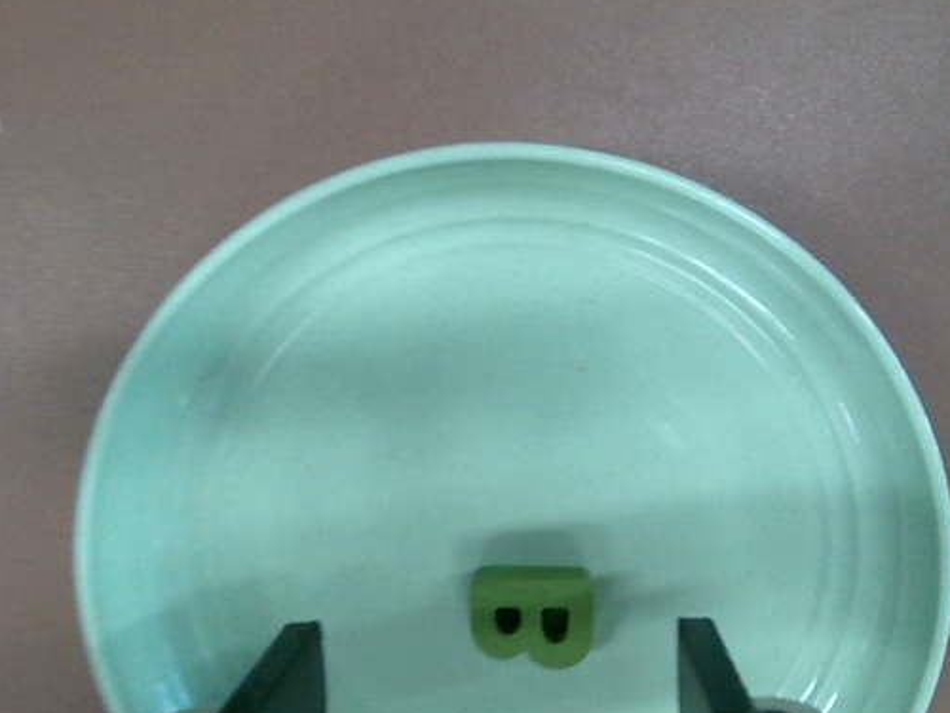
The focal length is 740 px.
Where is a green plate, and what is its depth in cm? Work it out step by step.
Pixel: (464, 358)
Opposite edges: (82, 486), (945, 486)
Apparent size = 945 - 82 = 863 px
True size ≈ 19.0 cm
Depth = focal length · true size / apparent size = 740 · 19.0 / 863 = 16.3 cm
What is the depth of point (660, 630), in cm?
19.0
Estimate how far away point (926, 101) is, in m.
0.170
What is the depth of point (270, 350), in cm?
17.7
